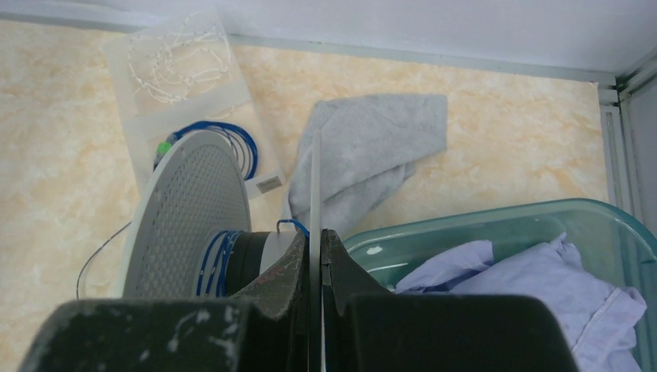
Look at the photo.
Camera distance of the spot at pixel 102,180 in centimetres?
The spot at pixel 102,180 is at a depth of 47.6 centimetres.
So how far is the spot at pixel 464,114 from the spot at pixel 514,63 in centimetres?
The real-world distance between the spot at pixel 464,114 and the spot at pixel 514,63 is approximately 13.3 centimetres.
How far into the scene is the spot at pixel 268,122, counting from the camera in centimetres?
The spot at pixel 268,122 has a depth from the camera of 49.3 centimetres.
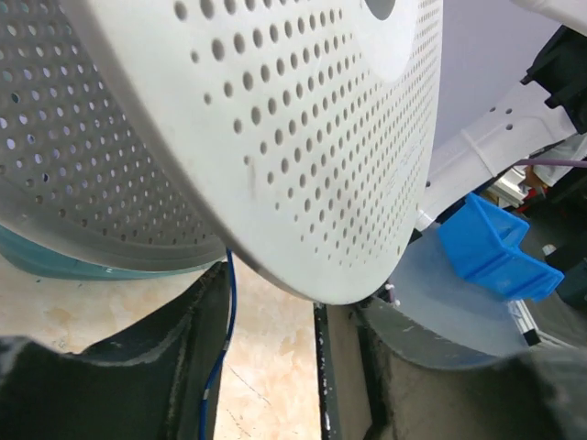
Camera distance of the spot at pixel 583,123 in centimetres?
The spot at pixel 583,123 is at a depth of 39.5 centimetres.
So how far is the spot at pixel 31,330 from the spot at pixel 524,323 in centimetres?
The real-world distance between the spot at pixel 31,330 and the spot at pixel 524,323 is approximately 89.6 centimetres.
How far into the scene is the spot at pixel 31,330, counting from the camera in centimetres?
The spot at pixel 31,330 has a depth from the camera of 31.4 centimetres.
